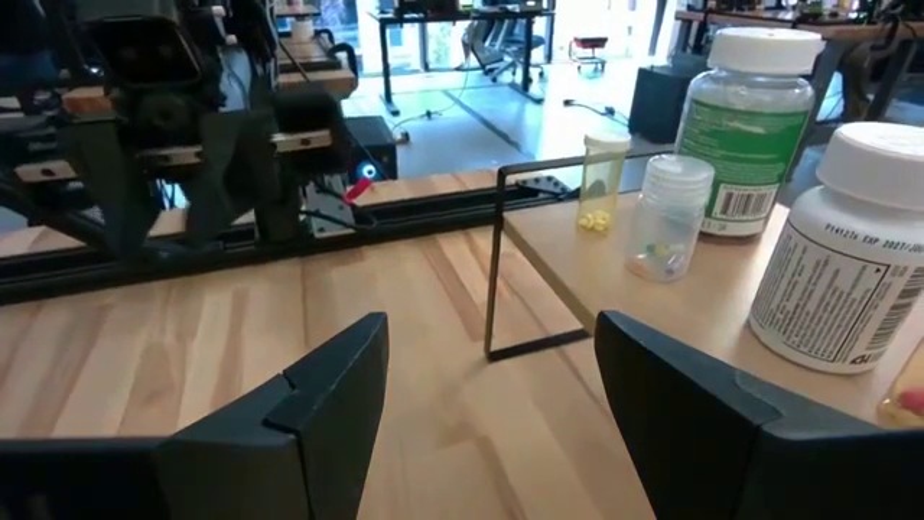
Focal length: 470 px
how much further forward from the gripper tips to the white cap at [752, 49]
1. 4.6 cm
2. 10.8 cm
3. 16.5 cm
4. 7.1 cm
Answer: 3. 16.5 cm
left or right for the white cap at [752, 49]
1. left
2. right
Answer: 2. right
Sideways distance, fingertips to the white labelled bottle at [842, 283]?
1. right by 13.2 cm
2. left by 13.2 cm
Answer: 1. right by 13.2 cm
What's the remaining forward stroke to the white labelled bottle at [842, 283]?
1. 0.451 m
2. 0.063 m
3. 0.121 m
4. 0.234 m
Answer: 2. 0.063 m
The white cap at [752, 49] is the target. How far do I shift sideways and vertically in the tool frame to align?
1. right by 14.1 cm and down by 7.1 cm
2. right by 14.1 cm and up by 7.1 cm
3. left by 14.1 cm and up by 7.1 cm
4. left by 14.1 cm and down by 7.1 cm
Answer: 2. right by 14.1 cm and up by 7.1 cm
